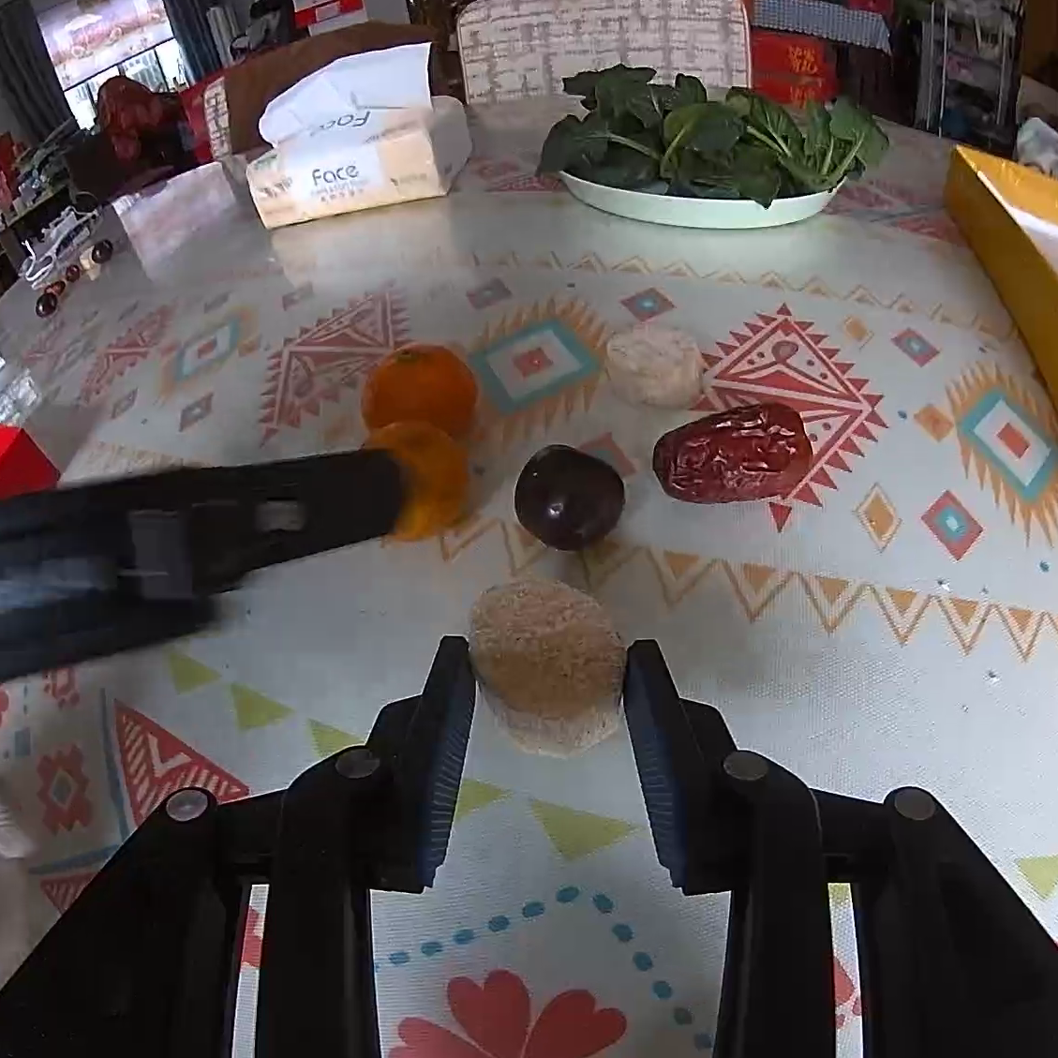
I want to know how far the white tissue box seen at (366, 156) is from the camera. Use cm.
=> 30 cm
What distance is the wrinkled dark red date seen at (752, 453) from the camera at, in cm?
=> 14 cm
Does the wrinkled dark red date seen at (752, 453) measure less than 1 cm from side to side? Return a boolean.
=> false
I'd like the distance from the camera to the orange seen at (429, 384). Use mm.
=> 166 mm
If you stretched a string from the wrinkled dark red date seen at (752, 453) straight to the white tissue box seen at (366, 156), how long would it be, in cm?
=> 30 cm
